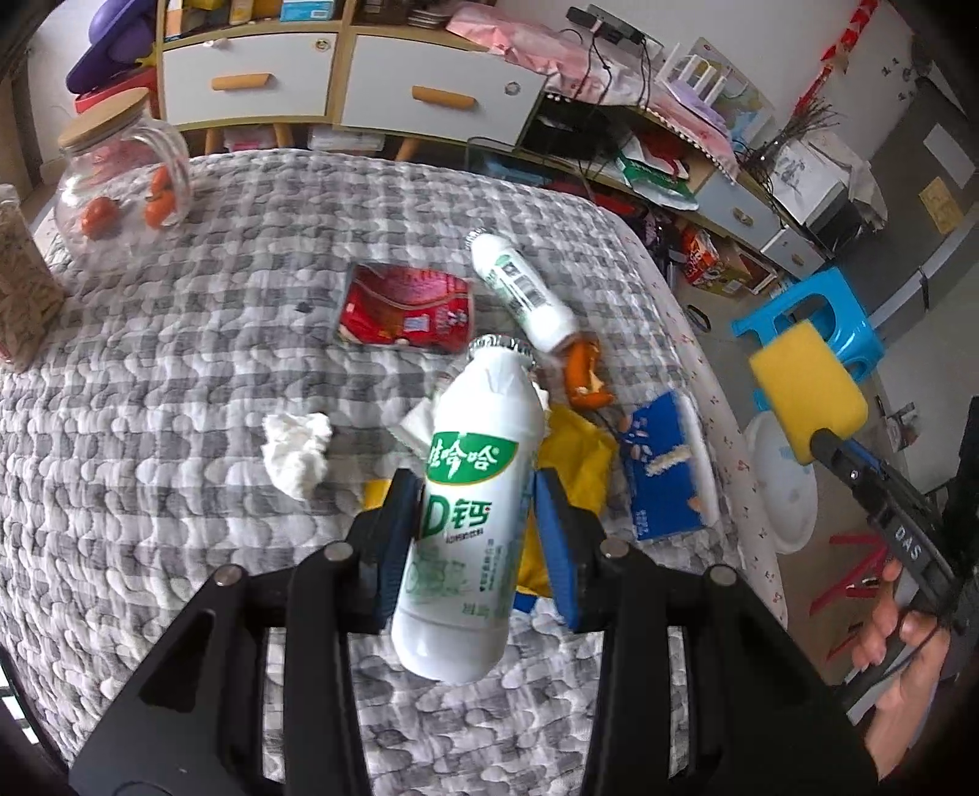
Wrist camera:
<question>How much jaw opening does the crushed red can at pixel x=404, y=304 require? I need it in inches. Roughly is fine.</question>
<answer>3 inches</answer>
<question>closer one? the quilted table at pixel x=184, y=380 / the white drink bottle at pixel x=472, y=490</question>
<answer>the white drink bottle</answer>
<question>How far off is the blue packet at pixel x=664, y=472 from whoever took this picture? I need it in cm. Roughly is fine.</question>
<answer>22 centimetres</answer>
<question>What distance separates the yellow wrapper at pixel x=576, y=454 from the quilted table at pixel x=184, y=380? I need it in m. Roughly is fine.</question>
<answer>0.24 metres</answer>
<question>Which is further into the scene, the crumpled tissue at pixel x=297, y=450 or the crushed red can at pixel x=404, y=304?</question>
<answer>the crushed red can</answer>
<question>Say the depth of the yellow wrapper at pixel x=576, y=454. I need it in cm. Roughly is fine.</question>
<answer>21 centimetres</answer>
